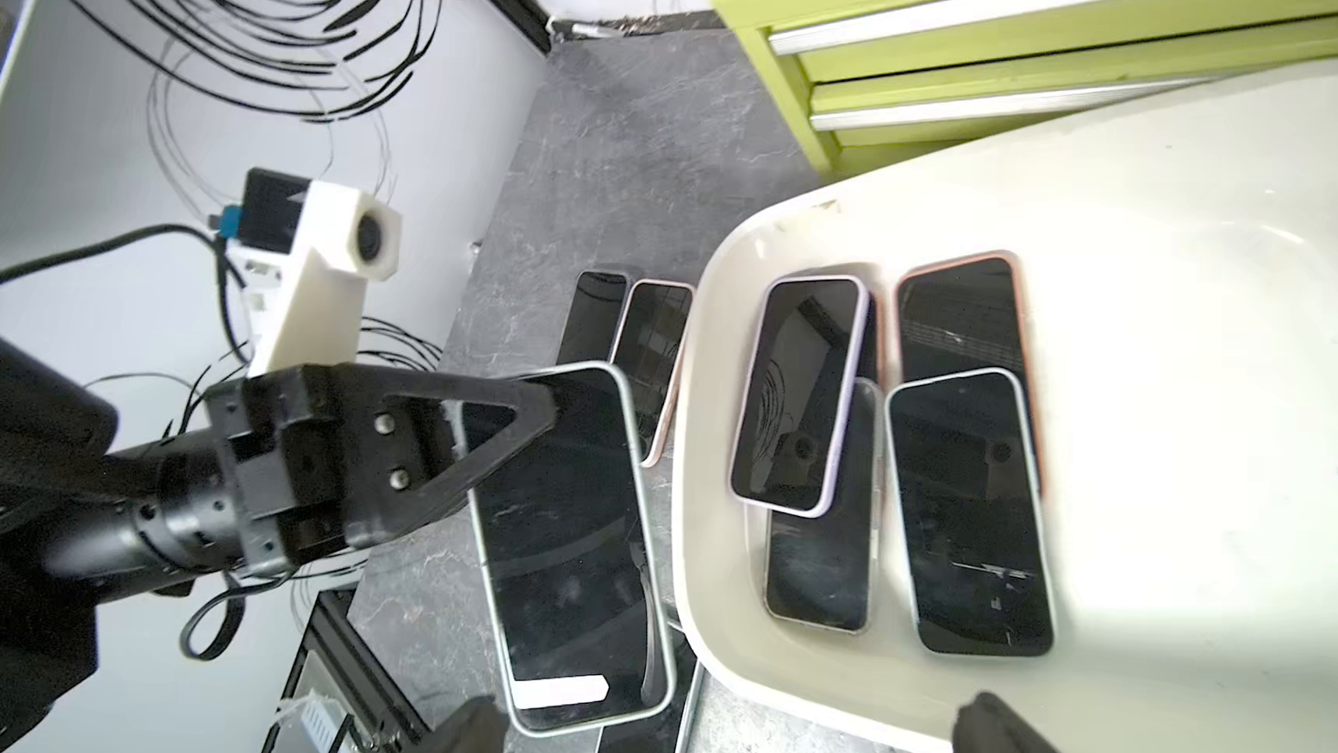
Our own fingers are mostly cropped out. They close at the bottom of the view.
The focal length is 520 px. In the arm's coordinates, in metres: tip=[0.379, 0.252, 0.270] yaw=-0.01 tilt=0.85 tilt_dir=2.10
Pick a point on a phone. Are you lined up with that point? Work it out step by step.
Phone: at (567, 540)
Where the gripper would land, going straight down: (951, 615)
Error right in the image ≈ -0.136 m
Error up in the image ≈ 0.034 m
Image right, in the arm's axes = (cos(yaw), sin(yaw)) = (cos(-0.01), sin(-0.01)) = (1.000, -0.010)
Image up, in the arm's axes = (-sin(yaw), cos(yaw)) = (0.010, 1.000)
Move = error right × image right + error up × image up = -0.136 × (1.000, -0.010) + 0.034 × (0.010, 1.000) = (-0.136, 0.035) m
Goal = tip + move = (0.379, 0.252) + (-0.136, 0.035) = (0.243, 0.287) m
Length of the move = √((-0.136)² + 0.035²) = 0.140 m
Lined up (within 0.02 m)? 0.140 ≥ 0.02, so no
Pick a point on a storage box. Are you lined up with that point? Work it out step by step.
Storage box: at (1214, 345)
Where the gripper would land, going straight down: (951, 615)
Error right in the image ≈ 0.138 m
Error up in the image ≈ 0.130 m
Image right, in the arm's axes = (cos(yaw), sin(yaw)) = (cos(-0.01), sin(-0.01)) = (1.000, -0.010)
Image up, in the arm's axes = (-sin(yaw), cos(yaw)) = (0.010, 1.000)
Move = error right × image right + error up × image up = 0.138 × (1.000, -0.010) + 0.130 × (0.010, 1.000) = (0.139, 0.129) m
Goal = tip + move = (0.379, 0.252) + (0.139, 0.129) = (0.518, 0.381) m
Length of the move = √(0.139² + 0.129²) = 0.190 m
Lined up (within 0.02 m)? 0.190 ≥ 0.02, so no
